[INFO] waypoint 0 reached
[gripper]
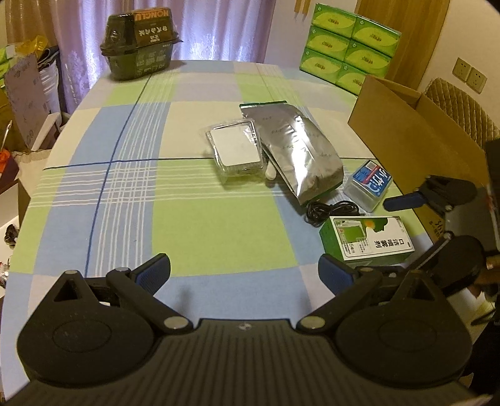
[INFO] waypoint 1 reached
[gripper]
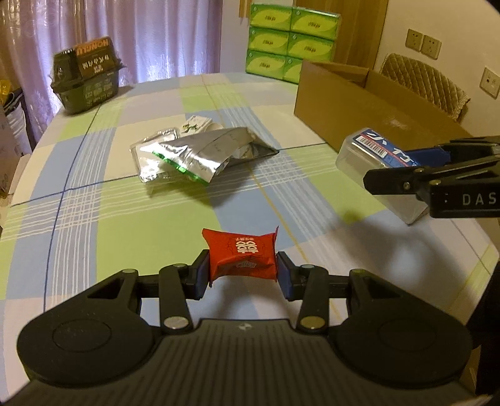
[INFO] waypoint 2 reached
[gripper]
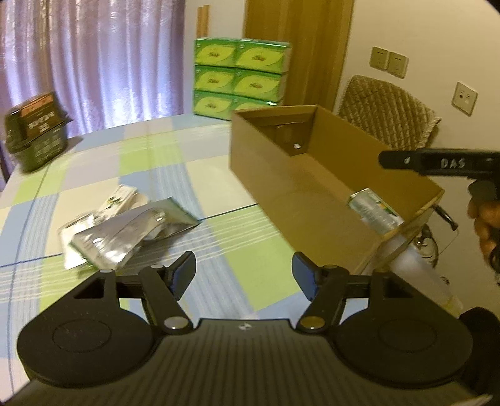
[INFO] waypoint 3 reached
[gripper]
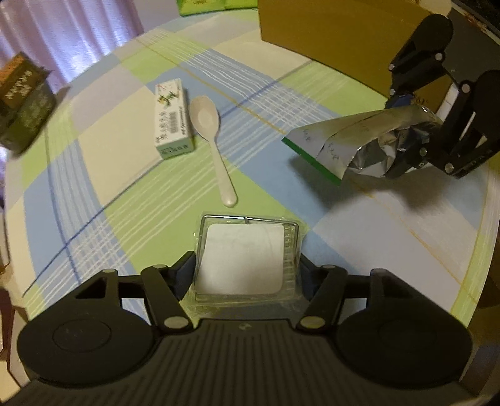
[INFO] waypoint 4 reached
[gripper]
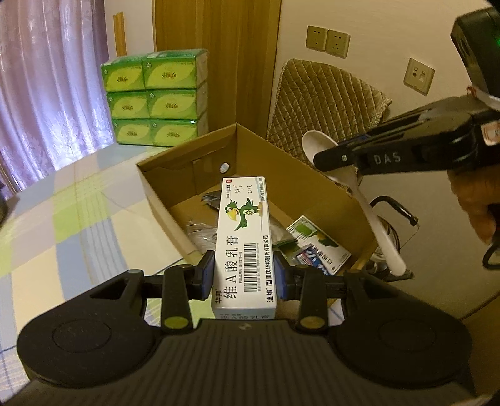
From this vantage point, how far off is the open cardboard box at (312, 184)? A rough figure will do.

I'd estimate 353 mm.

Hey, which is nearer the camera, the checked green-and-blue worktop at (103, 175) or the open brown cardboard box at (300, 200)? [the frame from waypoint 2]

The open brown cardboard box.

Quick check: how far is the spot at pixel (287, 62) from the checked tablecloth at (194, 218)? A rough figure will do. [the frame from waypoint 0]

1112 mm or so.

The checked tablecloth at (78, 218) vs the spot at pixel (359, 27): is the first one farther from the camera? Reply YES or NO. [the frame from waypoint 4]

NO

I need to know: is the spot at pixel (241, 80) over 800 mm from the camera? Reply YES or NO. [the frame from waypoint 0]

NO

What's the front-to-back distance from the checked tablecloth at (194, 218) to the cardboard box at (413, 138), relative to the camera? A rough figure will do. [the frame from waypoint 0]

Around 44 mm, I think.

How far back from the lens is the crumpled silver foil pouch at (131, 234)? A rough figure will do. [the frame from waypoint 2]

About 251 mm from the camera.

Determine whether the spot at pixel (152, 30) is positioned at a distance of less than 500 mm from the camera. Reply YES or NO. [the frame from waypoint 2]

NO

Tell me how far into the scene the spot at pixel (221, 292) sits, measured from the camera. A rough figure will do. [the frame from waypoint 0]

198 mm.

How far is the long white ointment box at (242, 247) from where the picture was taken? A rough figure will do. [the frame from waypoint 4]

Maybe 149 mm.

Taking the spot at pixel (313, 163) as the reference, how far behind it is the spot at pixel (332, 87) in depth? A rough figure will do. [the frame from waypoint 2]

By about 372 mm.

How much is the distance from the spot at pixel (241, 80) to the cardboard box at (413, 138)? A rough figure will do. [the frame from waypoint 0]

It comes to 406 mm.

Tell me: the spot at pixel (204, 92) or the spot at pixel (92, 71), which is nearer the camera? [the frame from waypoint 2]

It's the spot at pixel (204, 92).

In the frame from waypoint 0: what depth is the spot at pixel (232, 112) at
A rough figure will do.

The spot at pixel (232, 112) sits about 406 mm away.

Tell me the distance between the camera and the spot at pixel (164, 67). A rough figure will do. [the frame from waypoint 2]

I'd say 1216 mm.

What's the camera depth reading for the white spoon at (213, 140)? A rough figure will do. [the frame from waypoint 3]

Maybe 258 mm.

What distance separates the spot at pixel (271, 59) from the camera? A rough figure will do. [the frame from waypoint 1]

It's roughly 609 mm from the lens.

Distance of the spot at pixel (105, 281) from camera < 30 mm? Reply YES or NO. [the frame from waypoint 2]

NO

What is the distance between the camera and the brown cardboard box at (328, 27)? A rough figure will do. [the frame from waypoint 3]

252 mm or so.

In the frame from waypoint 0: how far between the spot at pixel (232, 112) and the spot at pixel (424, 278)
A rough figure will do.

Approximately 398 mm.

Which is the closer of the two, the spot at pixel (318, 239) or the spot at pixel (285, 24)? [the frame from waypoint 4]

It looks like the spot at pixel (318, 239) is nearer.

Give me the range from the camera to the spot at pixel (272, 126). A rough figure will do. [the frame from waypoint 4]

Close to 906 mm.

